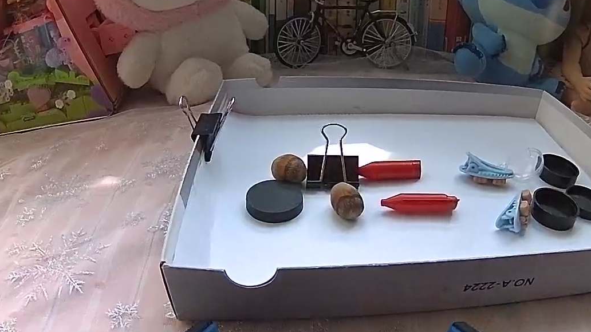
* **estimated width of the black disc seen at (272, 200):** 3.3 cm
* **larger camera distance the shallow white box tray or the black disc seen at (272, 200):** the shallow white box tray
* **the shallow white box tray seen at (396, 117) to the black binder clip seen at (205, 127) straight line:** 17.2 cm
